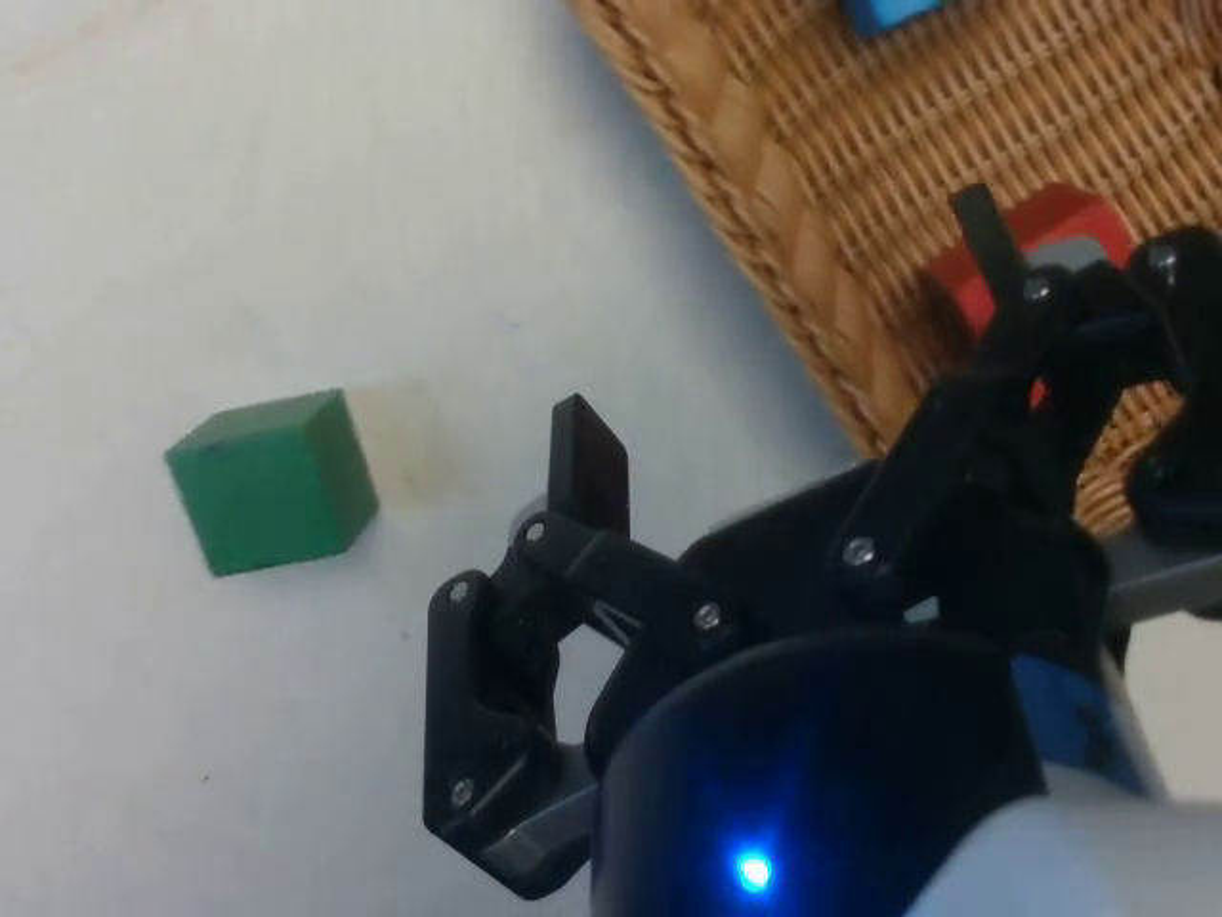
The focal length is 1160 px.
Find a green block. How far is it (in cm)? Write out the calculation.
Pixel: (273, 482)
Opposite edges: (187, 510), (363, 458)
Size in the image = sqrt((363 - 187)**2 + (510 - 458)**2) = 184 px
Actual size ~ 6.4 cm
Depth = focal length * actual size / size in the image = 1160 * 6.4 / 184 = 40.3 cm
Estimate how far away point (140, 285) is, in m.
0.43
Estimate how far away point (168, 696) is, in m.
0.49
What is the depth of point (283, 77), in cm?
39.9
